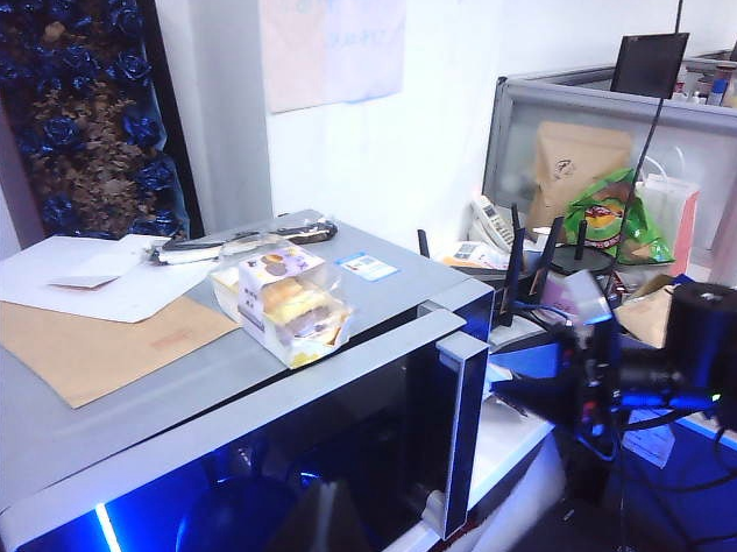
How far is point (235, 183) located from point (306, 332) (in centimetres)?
55.5

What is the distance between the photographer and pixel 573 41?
1.576 metres

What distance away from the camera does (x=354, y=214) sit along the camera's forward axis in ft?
3.219

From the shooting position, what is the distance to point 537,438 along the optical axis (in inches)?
29.47

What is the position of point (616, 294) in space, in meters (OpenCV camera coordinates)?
(0.461, 0.034, 0.978)

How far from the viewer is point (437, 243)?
120.8 centimetres

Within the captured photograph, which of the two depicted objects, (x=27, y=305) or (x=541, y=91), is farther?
(x=541, y=91)

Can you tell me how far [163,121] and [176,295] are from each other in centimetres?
36.0

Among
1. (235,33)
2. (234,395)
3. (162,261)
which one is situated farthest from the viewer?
(235,33)

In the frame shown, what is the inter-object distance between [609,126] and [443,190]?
1.278 feet

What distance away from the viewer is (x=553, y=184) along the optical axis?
1.161 m

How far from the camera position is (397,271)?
57.7 centimetres

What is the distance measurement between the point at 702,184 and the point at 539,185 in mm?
317

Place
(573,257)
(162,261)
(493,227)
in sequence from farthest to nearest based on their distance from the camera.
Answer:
(493,227)
(573,257)
(162,261)

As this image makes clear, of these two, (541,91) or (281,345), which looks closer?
(281,345)

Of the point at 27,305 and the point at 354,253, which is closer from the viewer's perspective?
the point at 27,305

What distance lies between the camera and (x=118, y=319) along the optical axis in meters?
0.469

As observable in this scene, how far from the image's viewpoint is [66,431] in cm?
35.3

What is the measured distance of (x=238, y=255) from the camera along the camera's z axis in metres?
0.597

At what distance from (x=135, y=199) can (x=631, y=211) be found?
2.831 ft

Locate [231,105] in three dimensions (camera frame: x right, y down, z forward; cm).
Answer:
(-21.4, -26.6, 83.2)

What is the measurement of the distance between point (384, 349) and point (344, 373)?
0.153ft

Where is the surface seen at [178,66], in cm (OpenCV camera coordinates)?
(-30.2, -33.3, 85.3)
